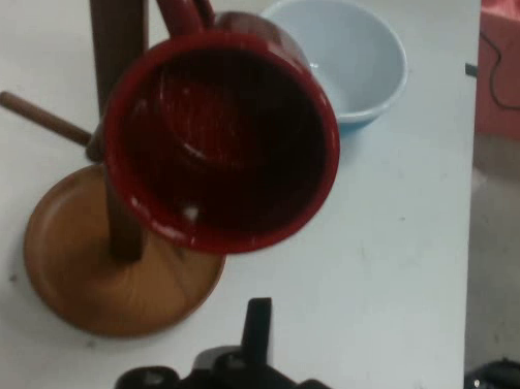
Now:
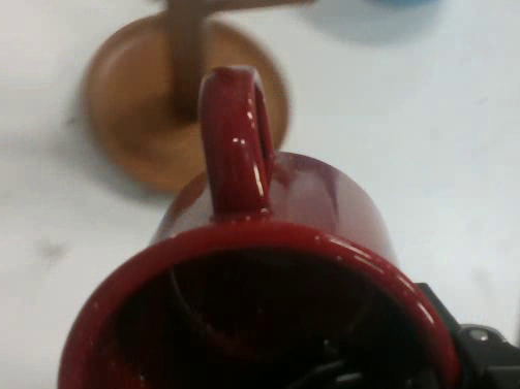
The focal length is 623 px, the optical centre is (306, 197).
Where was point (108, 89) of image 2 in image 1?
[48, 242]
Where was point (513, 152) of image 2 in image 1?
[437, 266]
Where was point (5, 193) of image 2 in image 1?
out of view
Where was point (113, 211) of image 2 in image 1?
[56, 363]
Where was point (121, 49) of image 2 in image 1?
[61, 202]
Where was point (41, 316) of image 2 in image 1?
out of view
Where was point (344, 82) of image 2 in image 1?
hidden
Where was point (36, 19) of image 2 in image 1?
out of view
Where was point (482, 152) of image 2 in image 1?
[409, 268]
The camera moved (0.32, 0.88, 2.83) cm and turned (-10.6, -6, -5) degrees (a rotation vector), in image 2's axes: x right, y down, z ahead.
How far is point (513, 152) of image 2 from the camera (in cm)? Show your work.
In image 1: (437, 266)
Lens distortion: small
Without the rotation = (437, 266) rotated by (10.6, 6, 5) degrees = (504, 165)
Shift in y = 165 - 152 = 13 px
Pixels from centre = 165 - 197 = -32 px
Depth = (focal length · move down - pixels from centre · move ahead) / shift = (623 · 0.88 - (-32) · 2.83) / 13 = (548.24 - (-90.56)) / 13 = 638.8 / 13 = 49.1 cm
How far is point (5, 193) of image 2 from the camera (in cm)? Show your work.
In image 1: out of view, so can't triangulate
Depth ≈ 42.7 cm
